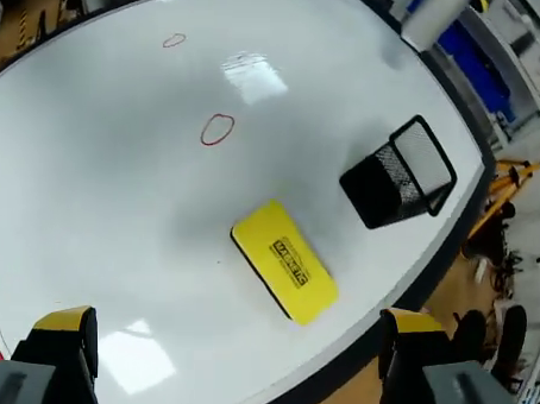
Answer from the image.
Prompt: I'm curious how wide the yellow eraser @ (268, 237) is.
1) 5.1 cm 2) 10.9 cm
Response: 1

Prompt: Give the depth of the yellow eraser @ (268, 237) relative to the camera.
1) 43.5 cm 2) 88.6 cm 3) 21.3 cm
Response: 3

